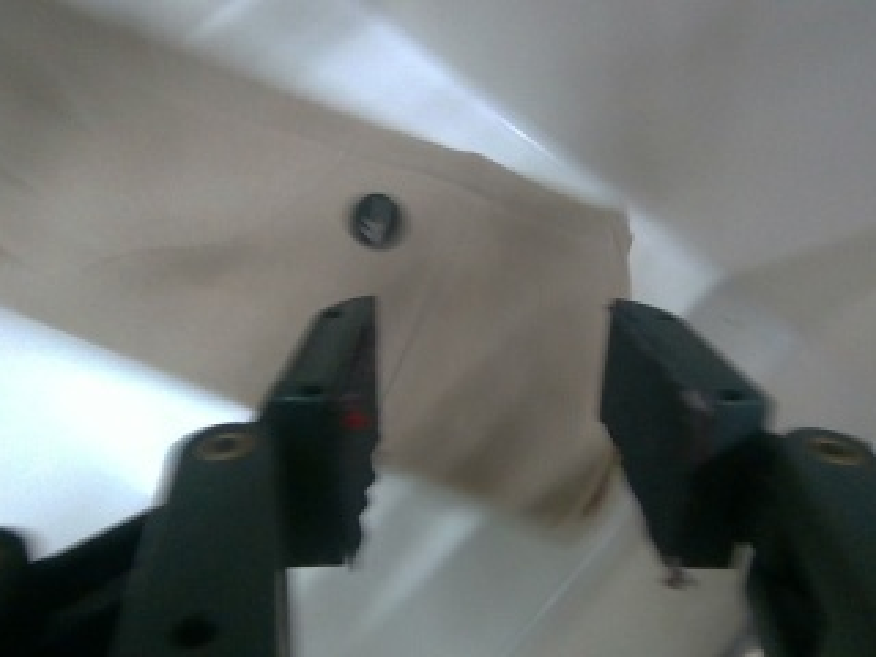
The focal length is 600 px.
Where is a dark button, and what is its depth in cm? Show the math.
Pixel: (373, 217)
Endpoints: (351, 221), (401, 221)
Apparent size = 401 - 351 = 50 px
True size ≈ 1.5 cm
Depth = focal length × true size / apparent size = 600 × 1.5 / 50 = 18.0 cm
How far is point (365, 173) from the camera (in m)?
0.189
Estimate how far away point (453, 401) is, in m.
0.167
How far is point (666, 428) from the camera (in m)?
0.078
